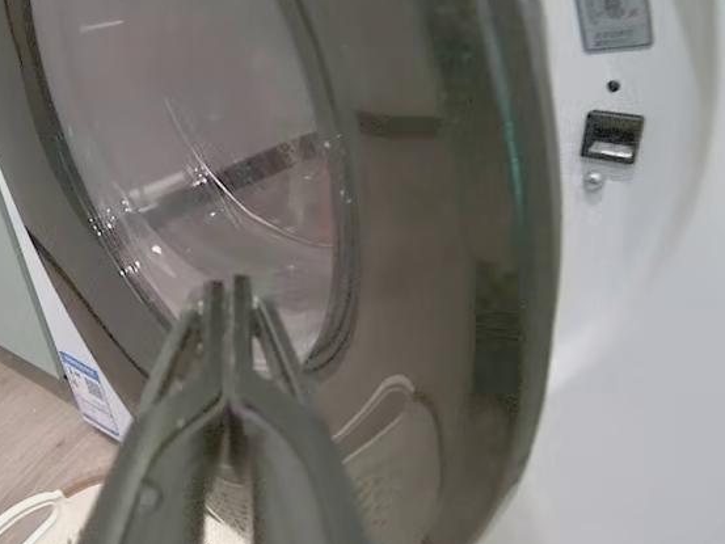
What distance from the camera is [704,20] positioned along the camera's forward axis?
0.245 metres

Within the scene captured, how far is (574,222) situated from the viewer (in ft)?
1.061

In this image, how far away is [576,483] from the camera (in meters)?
0.399

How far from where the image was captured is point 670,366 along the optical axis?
12.89 inches

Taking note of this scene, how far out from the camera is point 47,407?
822 mm

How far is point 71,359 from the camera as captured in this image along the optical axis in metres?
0.672

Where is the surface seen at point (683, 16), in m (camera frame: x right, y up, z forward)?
(0.117, 0.095, 0.253)

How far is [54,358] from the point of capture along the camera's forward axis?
0.706 m

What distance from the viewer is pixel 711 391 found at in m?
0.326

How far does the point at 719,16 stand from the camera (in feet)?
0.780
